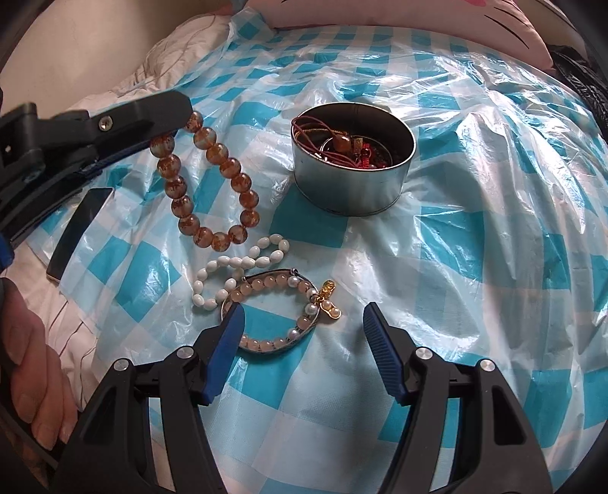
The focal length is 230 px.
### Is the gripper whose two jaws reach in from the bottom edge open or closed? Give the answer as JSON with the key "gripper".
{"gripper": "open"}

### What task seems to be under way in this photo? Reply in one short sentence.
Beaded bracelets seem to be getting picked up and sorted, perhaps into or out of the tin.

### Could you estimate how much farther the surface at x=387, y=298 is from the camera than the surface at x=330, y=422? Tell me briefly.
1.6 inches, approximately.

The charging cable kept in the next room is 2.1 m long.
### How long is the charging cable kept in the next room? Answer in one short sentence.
The charging cable is 2.1 m long.

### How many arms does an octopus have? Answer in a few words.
Eight arms

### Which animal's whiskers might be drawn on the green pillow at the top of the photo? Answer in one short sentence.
The pillow is pink, not green, and its whisker-like lines suggest a cat.

